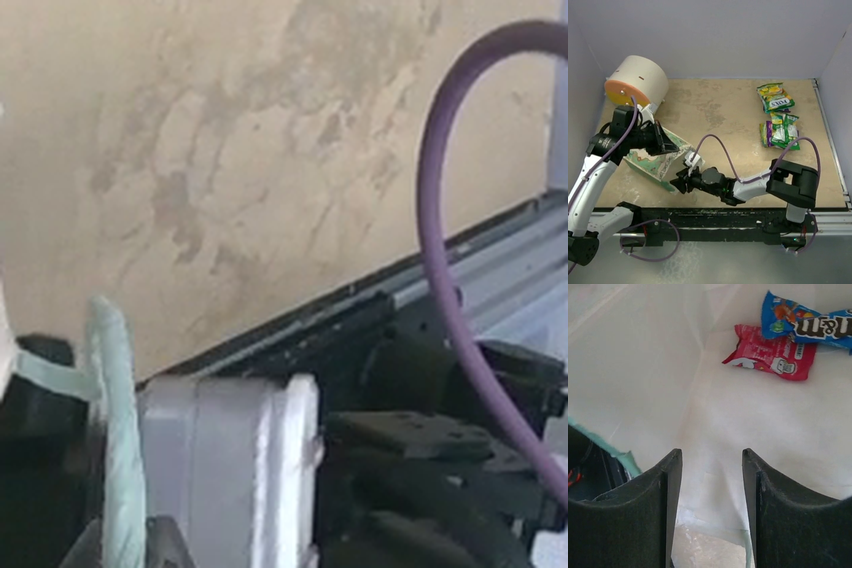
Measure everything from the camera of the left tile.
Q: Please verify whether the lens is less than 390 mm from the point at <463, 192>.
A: no
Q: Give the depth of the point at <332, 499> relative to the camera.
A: Estimated at 32 cm.
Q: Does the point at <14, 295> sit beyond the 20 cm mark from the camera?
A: yes
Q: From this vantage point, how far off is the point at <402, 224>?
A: Somewhere near 67 cm.
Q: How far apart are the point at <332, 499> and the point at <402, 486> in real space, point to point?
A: Just about 2 cm.
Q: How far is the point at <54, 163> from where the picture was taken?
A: 44 cm.
